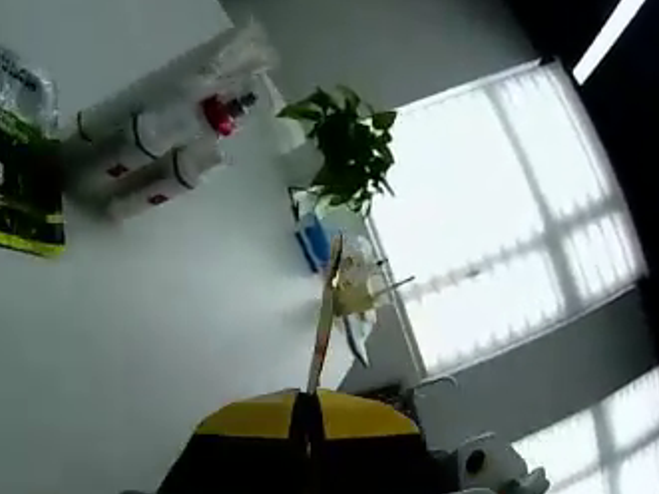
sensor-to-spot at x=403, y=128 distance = 2.7 meters
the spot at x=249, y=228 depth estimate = 0.7 meters
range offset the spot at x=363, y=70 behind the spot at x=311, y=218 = 1.5 meters
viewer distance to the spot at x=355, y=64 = 2.6 meters
